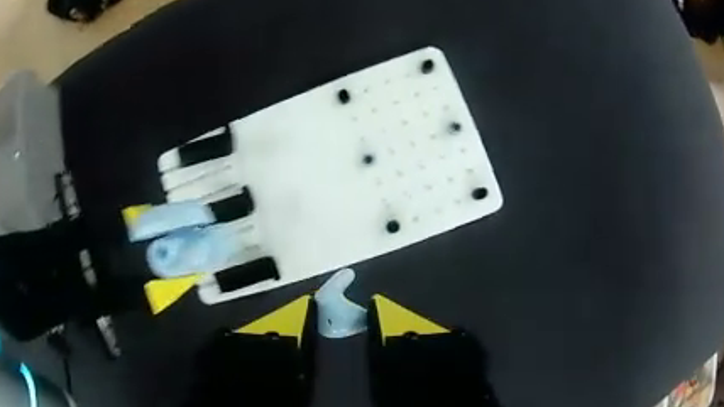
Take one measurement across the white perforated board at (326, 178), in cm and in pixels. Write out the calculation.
True span: about 15.8 cm
Opposite edges: (296, 96), (357, 261)
Apparent span = sqrt((357 - 296)^2 + (261 - 96)^2) = 176 px
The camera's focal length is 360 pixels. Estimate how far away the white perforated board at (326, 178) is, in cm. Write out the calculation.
Depth = focal length * true span / apparent span = 360 * 15.8 / 176 = 32.3 cm
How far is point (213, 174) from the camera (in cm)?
32.2
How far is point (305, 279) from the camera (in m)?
0.31
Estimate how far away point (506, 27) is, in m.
0.32
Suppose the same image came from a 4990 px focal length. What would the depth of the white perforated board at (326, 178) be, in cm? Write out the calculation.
Depth = focal length * true span / apparent span = 4990 * 15.8 / 176 = 448.0 cm
